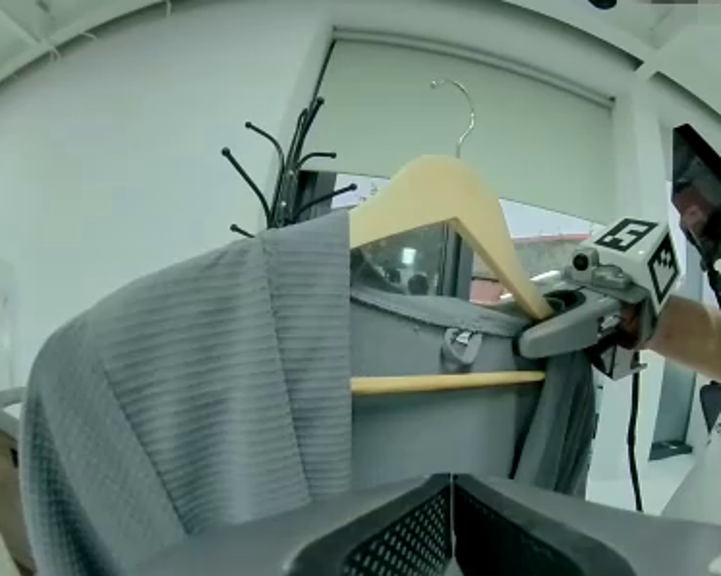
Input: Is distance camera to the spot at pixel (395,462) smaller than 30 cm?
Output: yes
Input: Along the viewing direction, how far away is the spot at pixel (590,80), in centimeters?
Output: 112.3
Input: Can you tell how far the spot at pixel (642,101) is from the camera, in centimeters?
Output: 100.4
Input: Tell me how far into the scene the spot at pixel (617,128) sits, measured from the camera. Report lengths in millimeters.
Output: 1113
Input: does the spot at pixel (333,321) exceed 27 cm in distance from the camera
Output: no
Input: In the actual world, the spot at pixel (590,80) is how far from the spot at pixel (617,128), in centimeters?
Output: 30.9
